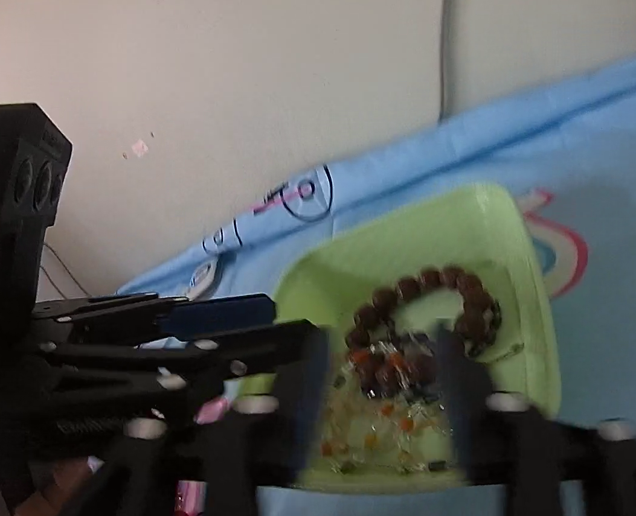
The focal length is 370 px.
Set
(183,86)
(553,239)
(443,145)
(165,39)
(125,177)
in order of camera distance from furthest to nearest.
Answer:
(125,177), (183,86), (165,39), (443,145), (553,239)

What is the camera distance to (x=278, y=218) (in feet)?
1.44

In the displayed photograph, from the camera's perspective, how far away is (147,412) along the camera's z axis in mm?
93

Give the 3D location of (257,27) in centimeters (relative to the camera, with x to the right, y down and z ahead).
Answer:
(-7.1, -23.1, 32.5)

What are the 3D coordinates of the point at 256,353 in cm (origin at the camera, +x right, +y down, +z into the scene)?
(-2.2, 3.3, 12.6)

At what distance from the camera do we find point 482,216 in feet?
0.67

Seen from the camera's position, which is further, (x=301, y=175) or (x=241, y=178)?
(x=241, y=178)

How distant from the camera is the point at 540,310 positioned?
0.12m

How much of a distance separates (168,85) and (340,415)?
0.41 m

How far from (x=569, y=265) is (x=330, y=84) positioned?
0.28m

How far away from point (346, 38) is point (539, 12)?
186 millimetres

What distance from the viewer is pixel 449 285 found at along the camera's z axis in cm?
22.1

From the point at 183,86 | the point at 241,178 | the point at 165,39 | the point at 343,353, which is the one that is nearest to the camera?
the point at 343,353

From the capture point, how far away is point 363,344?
230 millimetres

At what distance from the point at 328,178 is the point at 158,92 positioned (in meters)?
0.25

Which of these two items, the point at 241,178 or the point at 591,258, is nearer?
the point at 591,258

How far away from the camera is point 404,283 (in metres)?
0.24

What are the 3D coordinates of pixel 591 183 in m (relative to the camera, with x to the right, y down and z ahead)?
(0.191, -0.053, 0.208)

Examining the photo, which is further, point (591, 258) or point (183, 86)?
point (183, 86)

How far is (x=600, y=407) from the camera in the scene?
0.12m

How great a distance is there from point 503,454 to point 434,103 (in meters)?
0.34

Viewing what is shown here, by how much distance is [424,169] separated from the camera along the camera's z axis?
340mm

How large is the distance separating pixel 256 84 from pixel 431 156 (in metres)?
0.20
